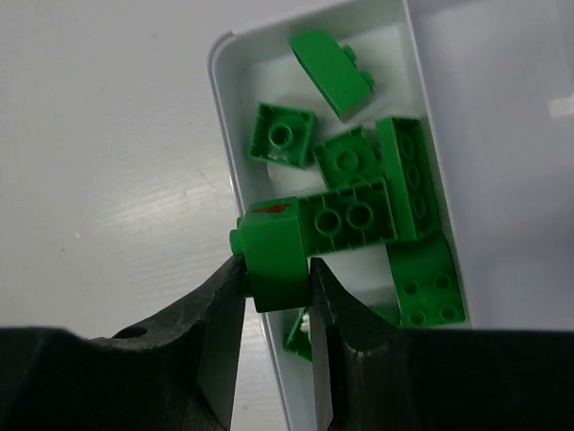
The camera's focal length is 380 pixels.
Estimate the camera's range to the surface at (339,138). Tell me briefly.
21.1 centimeters.
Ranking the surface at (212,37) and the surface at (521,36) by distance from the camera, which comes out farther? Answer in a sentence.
The surface at (212,37) is the farther one.
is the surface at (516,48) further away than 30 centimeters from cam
no
